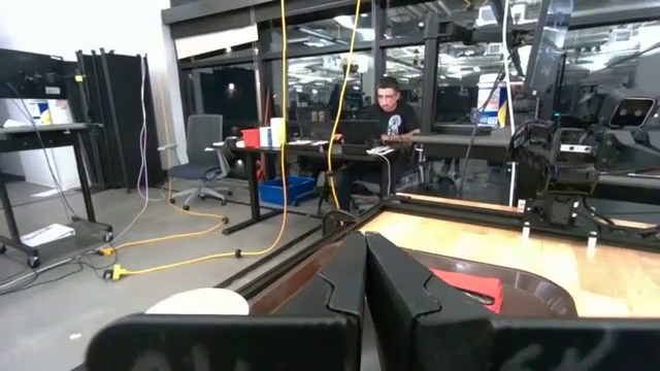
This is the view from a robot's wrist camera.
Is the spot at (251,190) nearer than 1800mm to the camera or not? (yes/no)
no
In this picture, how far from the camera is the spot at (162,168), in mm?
4652
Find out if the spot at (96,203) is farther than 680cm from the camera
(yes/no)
no
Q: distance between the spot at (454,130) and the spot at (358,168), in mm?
1545
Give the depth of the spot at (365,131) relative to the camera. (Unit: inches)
92
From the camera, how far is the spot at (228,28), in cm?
440
